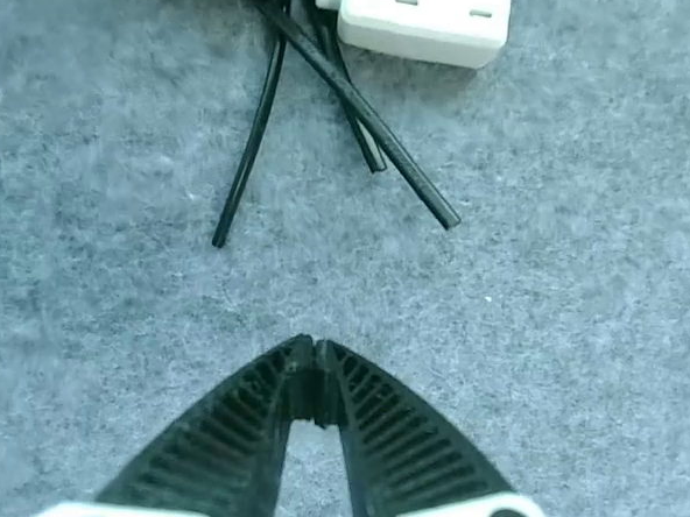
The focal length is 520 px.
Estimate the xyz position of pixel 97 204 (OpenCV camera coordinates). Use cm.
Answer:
(-7.7, -1.7, 16.6)

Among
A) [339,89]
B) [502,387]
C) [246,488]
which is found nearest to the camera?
[246,488]

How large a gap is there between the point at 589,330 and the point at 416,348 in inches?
2.40

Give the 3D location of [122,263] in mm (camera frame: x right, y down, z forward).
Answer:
(-70, 2, 167)

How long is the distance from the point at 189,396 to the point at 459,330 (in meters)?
0.09

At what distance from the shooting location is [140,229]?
167 millimetres

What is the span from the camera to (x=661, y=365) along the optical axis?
0.600ft

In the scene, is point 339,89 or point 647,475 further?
point 647,475

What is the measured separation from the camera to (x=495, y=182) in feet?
0.58

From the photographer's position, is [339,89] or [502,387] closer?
[339,89]

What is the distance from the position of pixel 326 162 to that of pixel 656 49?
121 mm

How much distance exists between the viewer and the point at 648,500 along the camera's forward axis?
0.602 ft

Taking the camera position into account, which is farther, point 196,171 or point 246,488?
point 196,171

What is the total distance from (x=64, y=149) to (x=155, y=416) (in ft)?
0.29

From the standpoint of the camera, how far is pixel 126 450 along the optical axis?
168 mm

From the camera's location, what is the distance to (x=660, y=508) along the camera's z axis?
184 millimetres

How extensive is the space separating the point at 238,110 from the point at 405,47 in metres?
0.06

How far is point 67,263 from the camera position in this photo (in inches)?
6.51

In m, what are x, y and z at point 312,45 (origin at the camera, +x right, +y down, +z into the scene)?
(-0.010, -0.064, 0.158)

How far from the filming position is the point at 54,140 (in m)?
0.16

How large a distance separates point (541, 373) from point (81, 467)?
6.01 inches

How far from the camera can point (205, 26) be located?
16.7 centimetres

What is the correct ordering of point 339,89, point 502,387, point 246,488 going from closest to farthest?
point 246,488
point 339,89
point 502,387
